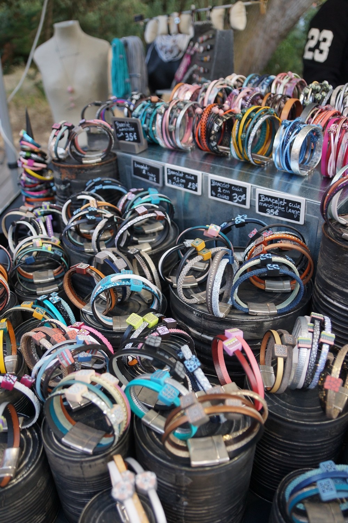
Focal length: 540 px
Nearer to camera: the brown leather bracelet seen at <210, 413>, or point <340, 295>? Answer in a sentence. The brown leather bracelet seen at <210, 413> is closer to the camera.
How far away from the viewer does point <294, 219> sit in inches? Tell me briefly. About 20.1 inches from the camera.
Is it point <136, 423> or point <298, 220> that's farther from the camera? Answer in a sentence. Point <298, 220> is the farther one.
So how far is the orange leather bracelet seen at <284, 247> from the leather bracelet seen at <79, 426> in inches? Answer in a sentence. It's about 8.9 inches.
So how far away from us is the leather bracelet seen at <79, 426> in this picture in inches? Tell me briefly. Roughly 16.7 inches from the viewpoint.
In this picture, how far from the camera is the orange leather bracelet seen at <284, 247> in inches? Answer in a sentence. It's 18.2 inches away.
